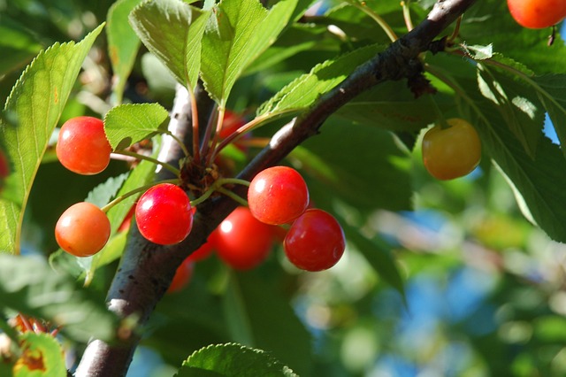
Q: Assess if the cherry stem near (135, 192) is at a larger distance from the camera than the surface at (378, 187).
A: no
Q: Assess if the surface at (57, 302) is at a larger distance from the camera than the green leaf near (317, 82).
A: no
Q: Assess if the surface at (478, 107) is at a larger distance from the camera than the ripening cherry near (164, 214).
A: yes
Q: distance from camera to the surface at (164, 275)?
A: roughly 34.4 cm
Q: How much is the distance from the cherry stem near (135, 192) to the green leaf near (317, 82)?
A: roughly 6.1 cm
